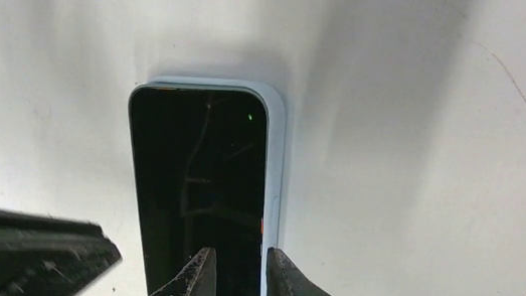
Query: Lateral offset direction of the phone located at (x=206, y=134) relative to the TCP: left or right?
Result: left
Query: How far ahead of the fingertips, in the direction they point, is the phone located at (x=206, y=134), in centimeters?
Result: 5.8
